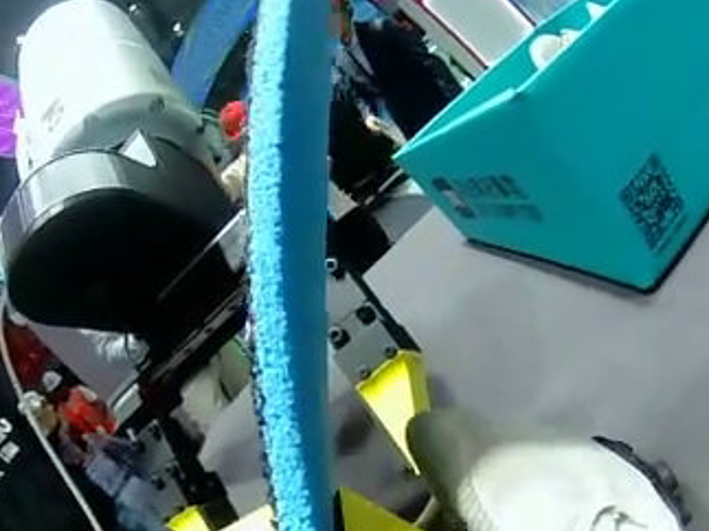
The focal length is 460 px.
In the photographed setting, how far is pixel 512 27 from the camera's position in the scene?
6.518 metres

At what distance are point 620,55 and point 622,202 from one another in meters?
0.085

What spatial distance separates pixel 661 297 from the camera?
0.229m

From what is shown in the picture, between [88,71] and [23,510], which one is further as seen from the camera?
[23,510]

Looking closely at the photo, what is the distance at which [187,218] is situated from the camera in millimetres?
160

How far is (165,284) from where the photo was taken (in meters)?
0.176

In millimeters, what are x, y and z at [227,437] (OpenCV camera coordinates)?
(-218, 294, 741)

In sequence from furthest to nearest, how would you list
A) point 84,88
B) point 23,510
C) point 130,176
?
point 23,510, point 84,88, point 130,176

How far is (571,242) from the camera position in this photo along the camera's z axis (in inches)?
11.70

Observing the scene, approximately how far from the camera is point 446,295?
508mm

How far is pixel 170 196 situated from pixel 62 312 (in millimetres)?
60

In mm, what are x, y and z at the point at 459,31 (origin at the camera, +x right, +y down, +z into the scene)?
(1713, -3769, 6676)

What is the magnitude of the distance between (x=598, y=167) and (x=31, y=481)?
1.466 meters

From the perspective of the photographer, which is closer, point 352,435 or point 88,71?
point 88,71

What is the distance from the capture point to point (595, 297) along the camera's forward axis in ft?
0.939

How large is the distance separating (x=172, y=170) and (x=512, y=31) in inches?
309.07

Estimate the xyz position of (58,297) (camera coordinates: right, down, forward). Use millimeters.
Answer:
(-106, 9, 143)

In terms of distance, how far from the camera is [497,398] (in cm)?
28.7

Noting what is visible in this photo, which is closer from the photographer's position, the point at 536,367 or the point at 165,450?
the point at 165,450

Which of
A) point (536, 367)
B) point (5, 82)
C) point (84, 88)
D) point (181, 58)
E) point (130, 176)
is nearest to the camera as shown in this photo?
point (130, 176)

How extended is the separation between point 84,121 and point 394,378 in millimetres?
184

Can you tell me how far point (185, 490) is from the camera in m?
0.164

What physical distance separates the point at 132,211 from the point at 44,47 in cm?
20.2
